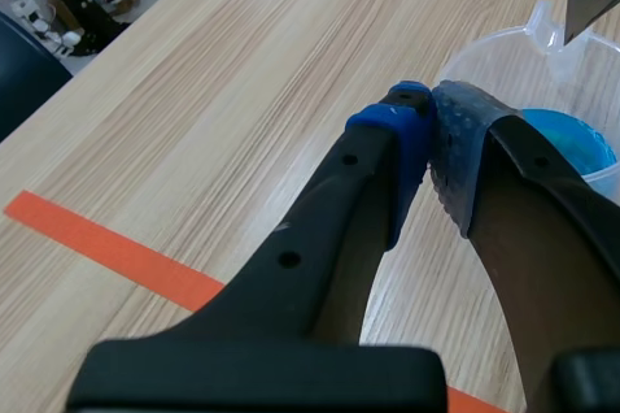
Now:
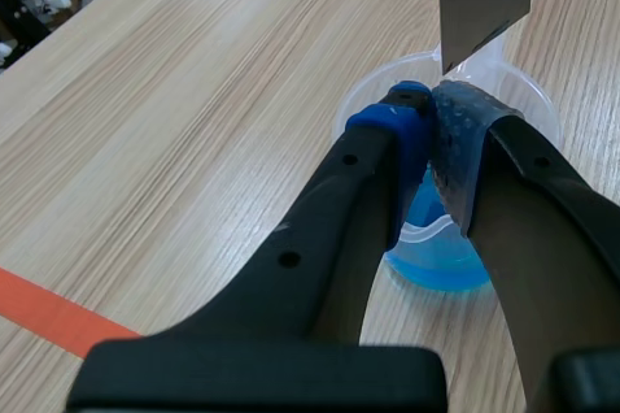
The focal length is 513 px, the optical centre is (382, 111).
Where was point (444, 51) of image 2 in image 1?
[568, 19]
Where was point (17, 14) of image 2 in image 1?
[84, 4]
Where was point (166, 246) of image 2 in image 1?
[263, 214]
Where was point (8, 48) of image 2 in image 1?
[77, 36]
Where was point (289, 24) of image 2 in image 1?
[363, 4]
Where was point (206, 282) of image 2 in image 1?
hidden
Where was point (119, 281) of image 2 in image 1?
[222, 245]
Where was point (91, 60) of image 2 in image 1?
[176, 42]
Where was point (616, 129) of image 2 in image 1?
out of view
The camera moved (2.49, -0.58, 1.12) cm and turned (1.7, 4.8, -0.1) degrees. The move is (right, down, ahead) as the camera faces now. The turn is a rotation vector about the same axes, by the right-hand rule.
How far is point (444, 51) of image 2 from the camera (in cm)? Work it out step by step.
Same point in image 1: (568, 19)
Lens distortion: small
With the camera's turn undone = (568, 19) rotated by (-1.7, -4.8, 0.1) degrees = (520, 37)
Shift in x = 520 - 444 = 76 px
Pixels from centre = 520 - 382 = 138 px
Depth = (focal length × move right - pixels from centre × move ahead) / shift = (513 × 2.49 - 138 × 1.12) / 76 = (1277.37 - 154.56) / 76 = 1122.81 / 76 = 14.8 cm
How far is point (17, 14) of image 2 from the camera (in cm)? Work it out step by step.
Same point in image 1: (84, 4)
Lens distortion: small
With the camera's turn undone = (84, 4) rotated by (-1.7, -4.8, 0.1) degrees = (26, 14)
Shift in x = 26 - 17 = 9 px, too small to triangulate
Depth ≈ 164.2 cm
